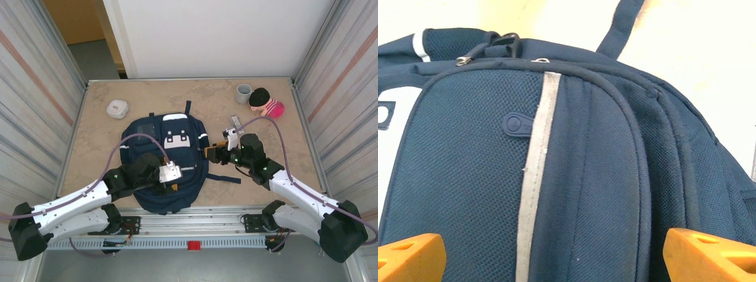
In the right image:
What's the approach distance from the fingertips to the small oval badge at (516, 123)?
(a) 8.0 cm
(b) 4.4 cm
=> b
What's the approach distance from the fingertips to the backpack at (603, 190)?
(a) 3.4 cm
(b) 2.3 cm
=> b
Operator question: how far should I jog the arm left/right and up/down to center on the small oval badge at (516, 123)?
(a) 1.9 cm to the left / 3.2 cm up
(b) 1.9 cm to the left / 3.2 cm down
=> a
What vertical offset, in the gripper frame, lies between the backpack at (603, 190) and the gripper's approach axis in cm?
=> 0.9 cm up
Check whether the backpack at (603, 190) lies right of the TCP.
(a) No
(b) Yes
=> b
